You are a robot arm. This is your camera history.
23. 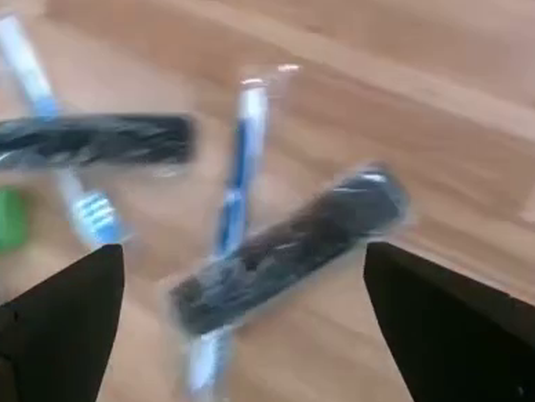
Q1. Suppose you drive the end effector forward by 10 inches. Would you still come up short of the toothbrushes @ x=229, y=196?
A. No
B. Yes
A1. A

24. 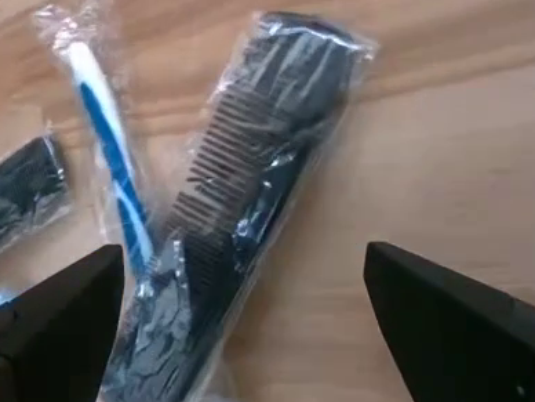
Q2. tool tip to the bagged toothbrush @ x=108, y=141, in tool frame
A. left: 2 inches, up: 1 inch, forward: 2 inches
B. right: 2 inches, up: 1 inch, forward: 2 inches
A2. A

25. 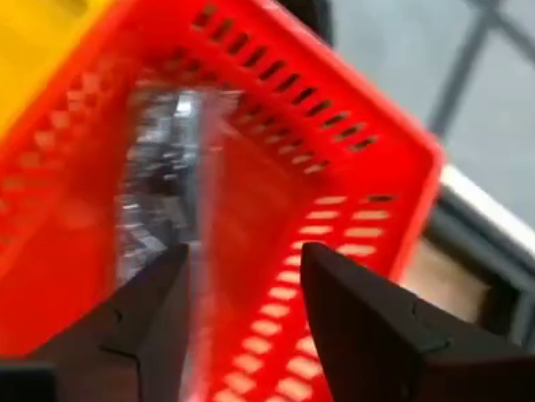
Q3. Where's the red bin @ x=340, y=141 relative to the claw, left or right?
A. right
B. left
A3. A

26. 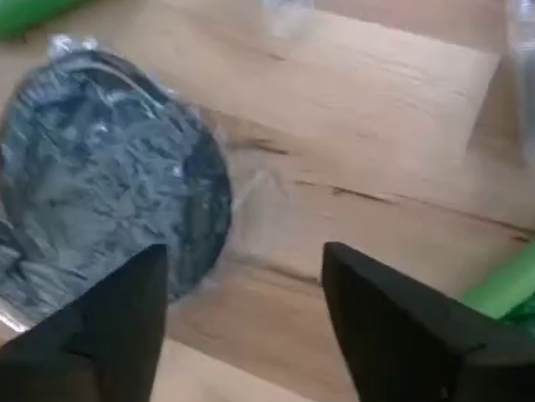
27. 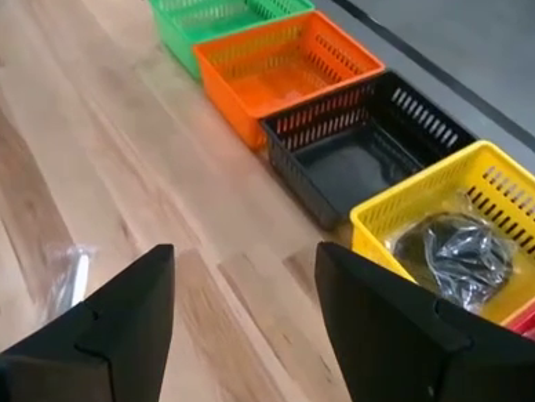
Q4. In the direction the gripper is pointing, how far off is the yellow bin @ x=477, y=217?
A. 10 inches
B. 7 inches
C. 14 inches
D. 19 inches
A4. A

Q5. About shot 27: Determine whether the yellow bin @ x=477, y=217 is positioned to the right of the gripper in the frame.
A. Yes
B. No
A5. A

